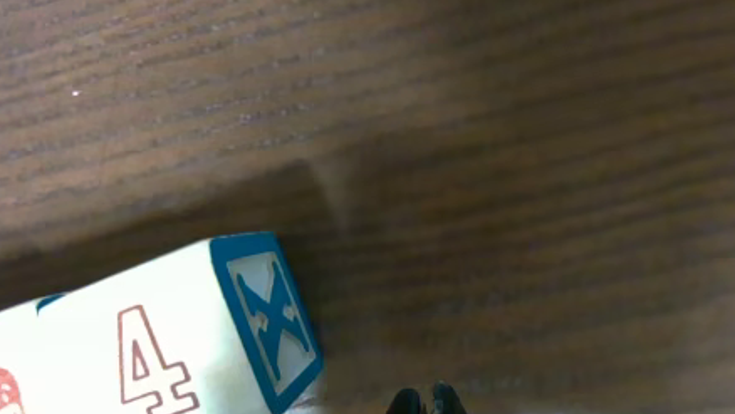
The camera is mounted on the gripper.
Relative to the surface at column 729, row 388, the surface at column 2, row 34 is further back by 1.1 inches.
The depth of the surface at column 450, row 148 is 4.2 inches.
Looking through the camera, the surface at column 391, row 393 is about 4.2 inches away.
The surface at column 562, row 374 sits 4.0 inches from the camera.
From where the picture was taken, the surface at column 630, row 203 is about 3.9 inches away.
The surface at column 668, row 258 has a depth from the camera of 3.9 inches.
